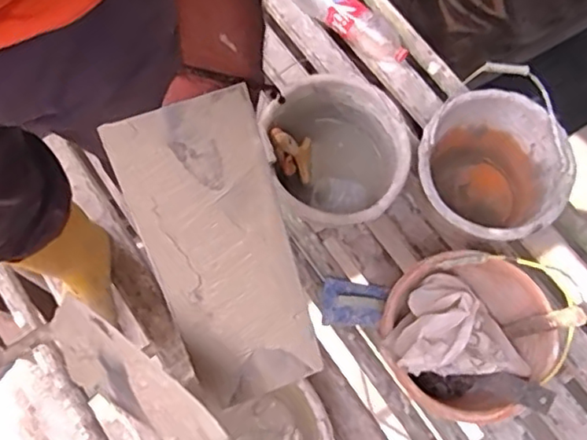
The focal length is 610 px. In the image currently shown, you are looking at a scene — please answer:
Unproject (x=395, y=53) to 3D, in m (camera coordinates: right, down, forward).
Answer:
(0.229, -0.375, 1.369)

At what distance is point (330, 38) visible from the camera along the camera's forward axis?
1410mm

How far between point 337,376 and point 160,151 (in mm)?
830

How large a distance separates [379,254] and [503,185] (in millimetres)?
309

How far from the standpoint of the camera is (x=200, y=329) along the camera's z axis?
461mm

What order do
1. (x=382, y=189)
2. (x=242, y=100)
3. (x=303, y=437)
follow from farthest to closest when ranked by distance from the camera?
(x=382, y=189) → (x=303, y=437) → (x=242, y=100)

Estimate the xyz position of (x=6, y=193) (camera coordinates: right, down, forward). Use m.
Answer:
(-0.329, -0.030, 0.700)

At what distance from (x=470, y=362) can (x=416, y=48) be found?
0.76 meters

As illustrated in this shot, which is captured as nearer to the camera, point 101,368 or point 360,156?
point 101,368

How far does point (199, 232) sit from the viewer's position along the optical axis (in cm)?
43.2

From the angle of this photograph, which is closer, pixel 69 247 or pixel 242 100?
pixel 242 100

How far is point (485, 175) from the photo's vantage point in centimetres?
130.2

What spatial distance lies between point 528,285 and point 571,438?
325 mm

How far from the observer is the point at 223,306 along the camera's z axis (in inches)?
18.03

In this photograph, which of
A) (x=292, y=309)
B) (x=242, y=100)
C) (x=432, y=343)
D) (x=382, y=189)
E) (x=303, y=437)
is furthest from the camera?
(x=382, y=189)

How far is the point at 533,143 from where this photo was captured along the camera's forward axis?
1.17 m

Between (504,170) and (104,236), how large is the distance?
833 mm

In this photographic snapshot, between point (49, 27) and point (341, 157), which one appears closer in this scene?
point (49, 27)

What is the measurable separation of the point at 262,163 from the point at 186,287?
107 millimetres

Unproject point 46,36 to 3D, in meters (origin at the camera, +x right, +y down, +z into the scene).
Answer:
(-0.209, -0.156, 0.517)

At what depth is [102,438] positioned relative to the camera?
1.11 metres

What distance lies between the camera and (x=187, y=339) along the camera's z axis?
0.46m

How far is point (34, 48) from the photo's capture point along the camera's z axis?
518mm
